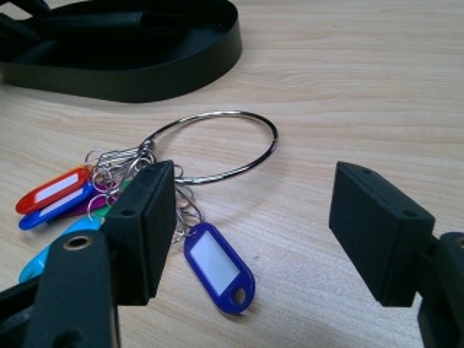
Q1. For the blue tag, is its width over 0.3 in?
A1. Yes.

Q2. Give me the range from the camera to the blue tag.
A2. 5.5 in.

